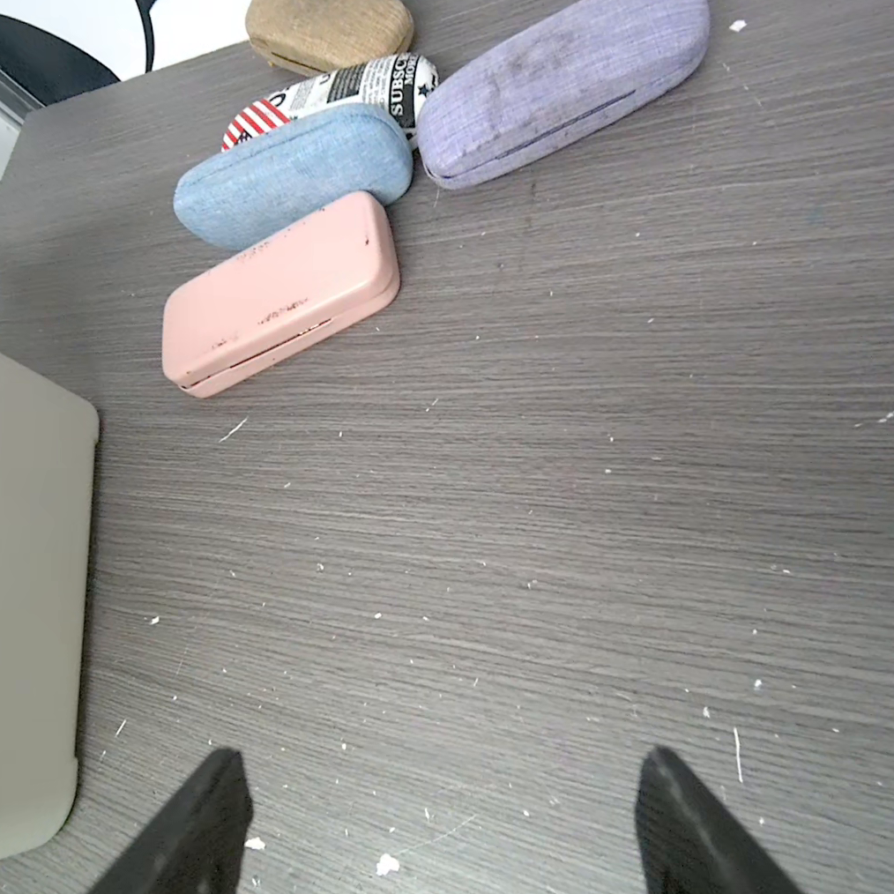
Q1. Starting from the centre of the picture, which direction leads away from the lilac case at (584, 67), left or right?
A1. left

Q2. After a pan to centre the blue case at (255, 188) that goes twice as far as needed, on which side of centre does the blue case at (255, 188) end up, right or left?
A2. right

